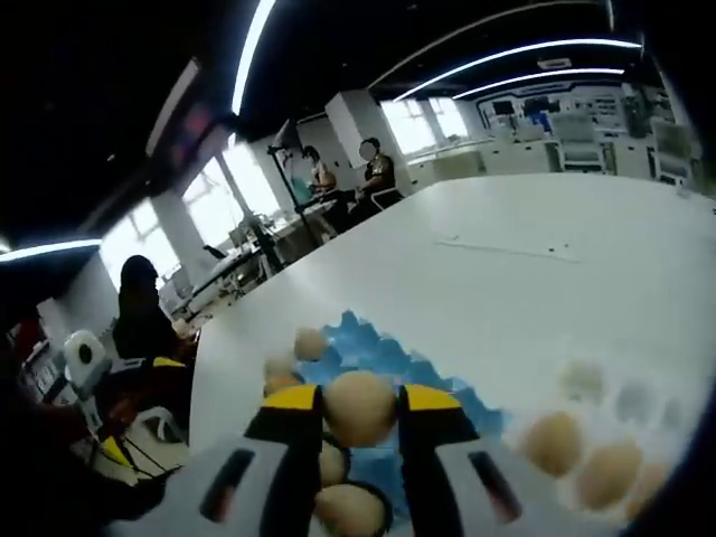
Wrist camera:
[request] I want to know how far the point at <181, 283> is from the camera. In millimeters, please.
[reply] 3218 millimeters.
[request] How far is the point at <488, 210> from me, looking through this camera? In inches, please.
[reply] The point at <488, 210> sits about 19.9 inches away.
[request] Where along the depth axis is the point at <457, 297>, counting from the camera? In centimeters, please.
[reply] About 29.7 centimeters from the camera.
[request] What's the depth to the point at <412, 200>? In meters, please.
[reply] Maybe 0.894 meters.
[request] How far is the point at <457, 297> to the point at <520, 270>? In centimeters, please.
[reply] Estimated: 10.5 centimeters.
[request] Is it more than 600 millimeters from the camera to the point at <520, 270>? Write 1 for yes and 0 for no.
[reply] 0
